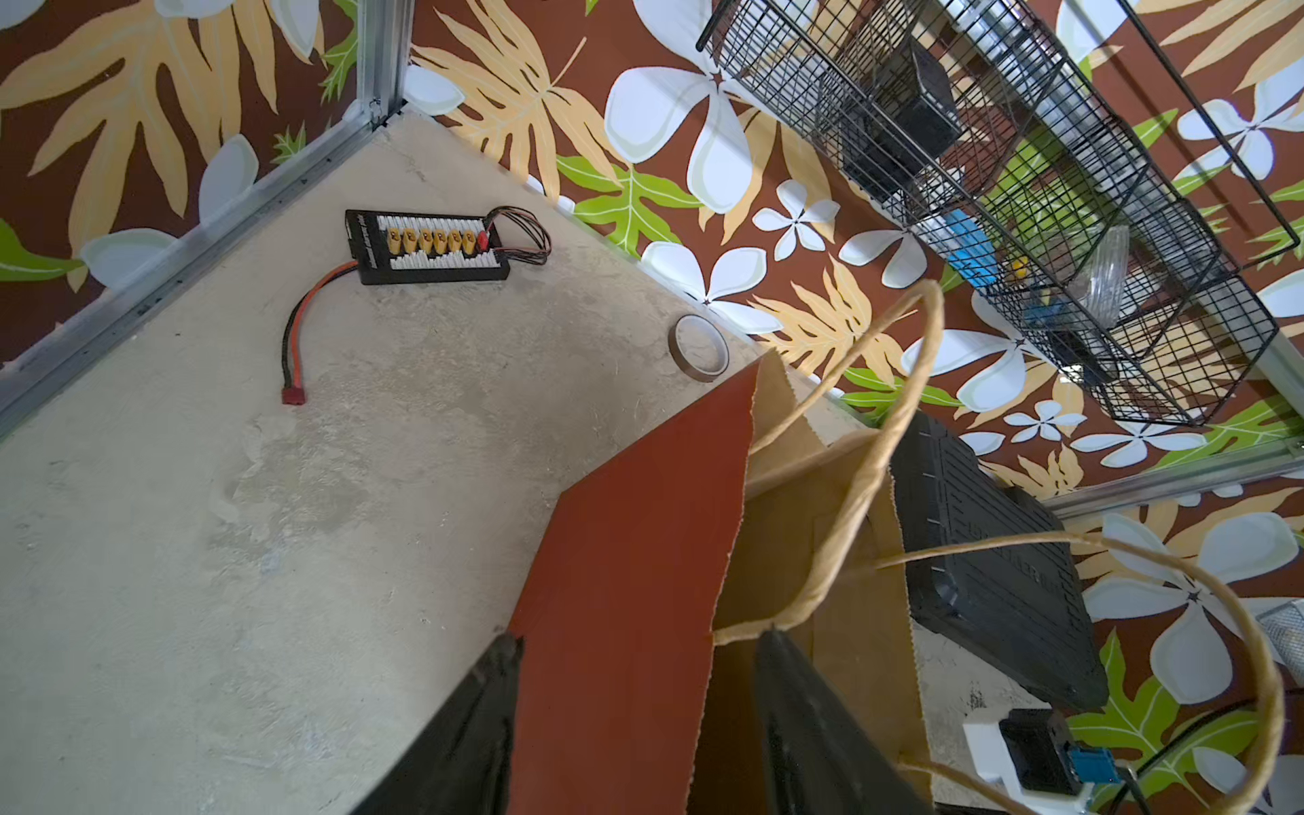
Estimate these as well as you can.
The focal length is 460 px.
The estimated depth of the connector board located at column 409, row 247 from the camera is 43.5cm.
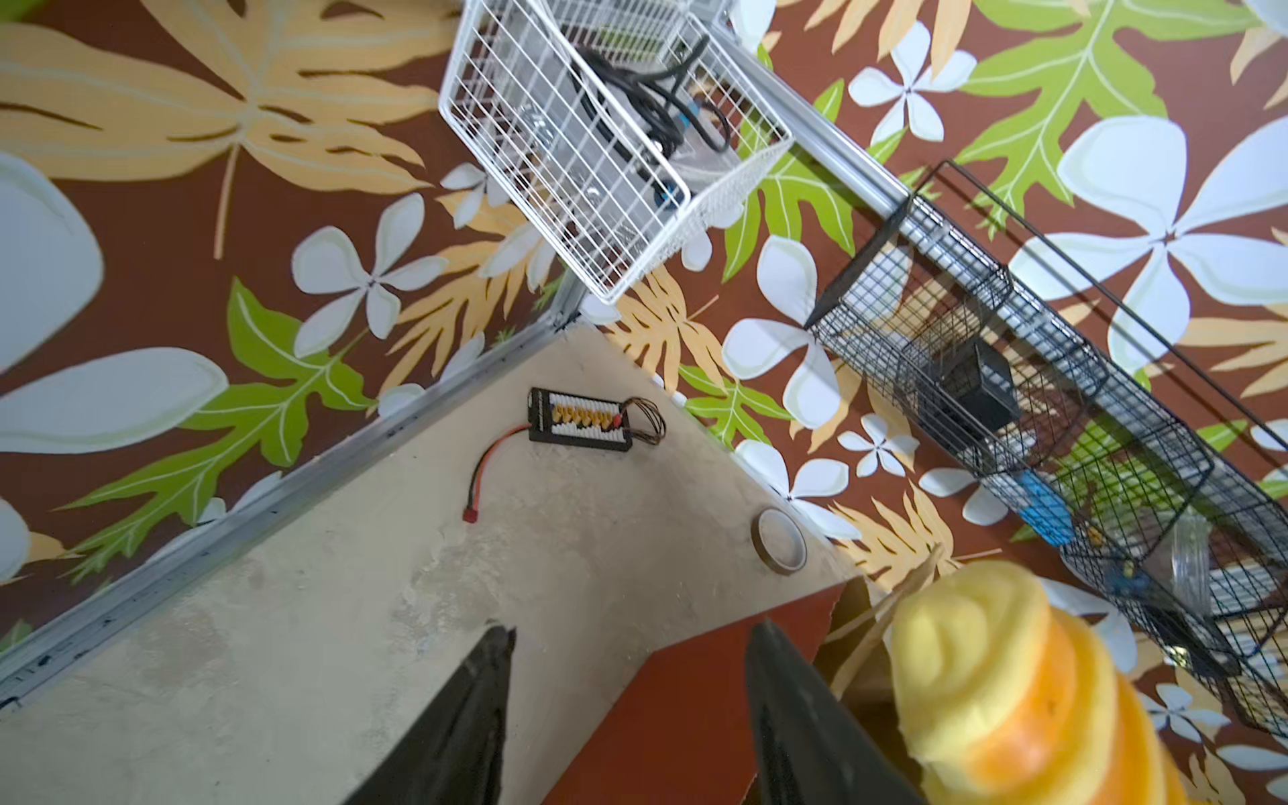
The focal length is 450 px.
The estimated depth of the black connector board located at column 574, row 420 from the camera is 58.3cm.
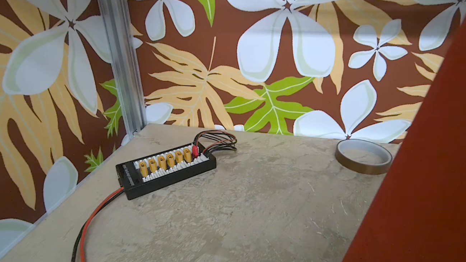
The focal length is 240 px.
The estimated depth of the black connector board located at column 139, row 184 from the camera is 32.9cm.
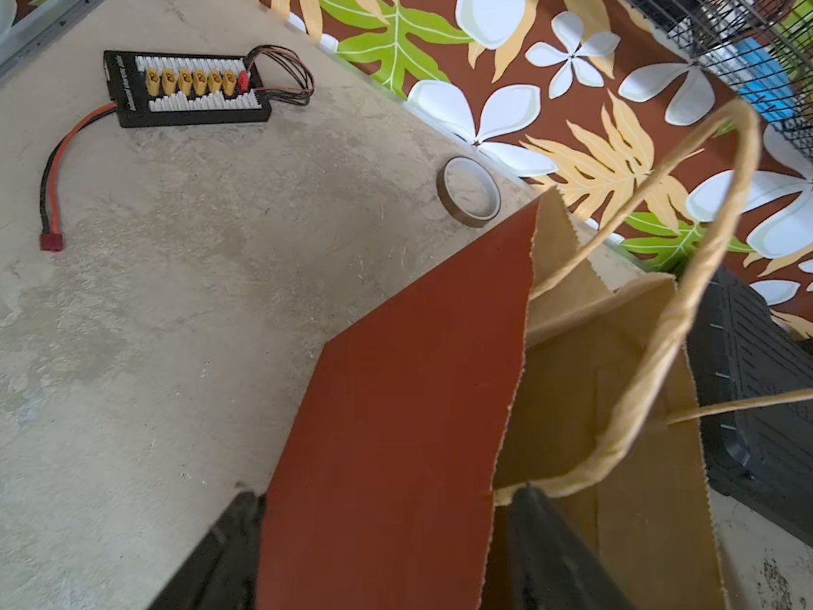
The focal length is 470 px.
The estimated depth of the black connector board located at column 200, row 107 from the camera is 44.8cm.
